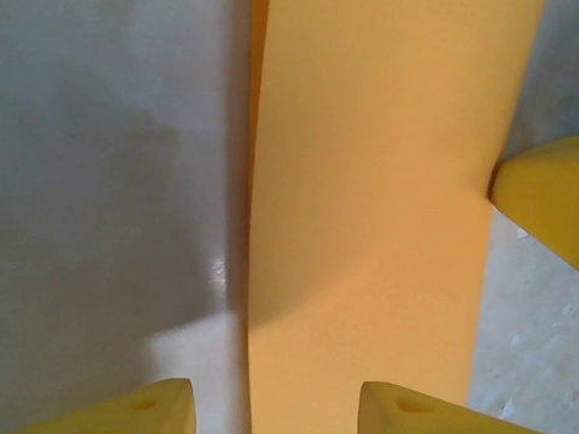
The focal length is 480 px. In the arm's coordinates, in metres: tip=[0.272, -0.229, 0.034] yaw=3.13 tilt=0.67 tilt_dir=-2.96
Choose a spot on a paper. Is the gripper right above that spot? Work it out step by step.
Paper: at (379, 175)
Going straight down, the gripper lands at: (222, 356)
Error right in the picture ~ 0.046 m
Error up in the picture ~ 0.037 m
Picture right, in the arm's axes = (cos(yaw), sin(yaw)) = (cos(3.13), sin(3.13)) = (-1.000, 0.012)
Picture up, in the arm's axes = (-sin(yaw), cos(yaw)) = (-0.012, -1.000)
Move = error right * picture right + error up * picture up = 0.046 * (-1.000, 0.012) + 0.037 * (-0.012, -1.000) = (-0.046, -0.036) m
Goal = tip + move = (0.272, -0.229) + (-0.046, -0.036) = (0.226, -0.265) m
Distance to move = sqrt((-0.046)**2 + (-0.036)**2) = 0.058 m
Lined up (within 0.02 m)? 0.058 >= 0.02, so no
